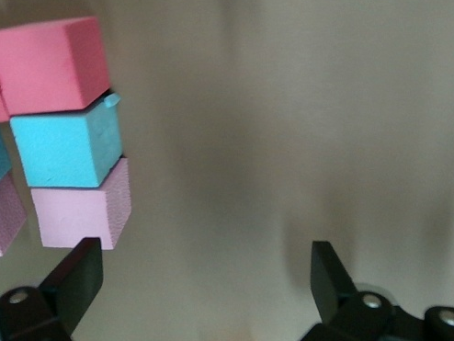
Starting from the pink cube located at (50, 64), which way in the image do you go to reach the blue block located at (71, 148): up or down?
down
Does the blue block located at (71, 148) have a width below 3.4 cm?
no
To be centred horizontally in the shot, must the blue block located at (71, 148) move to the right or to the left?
right
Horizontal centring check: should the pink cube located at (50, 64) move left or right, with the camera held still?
right
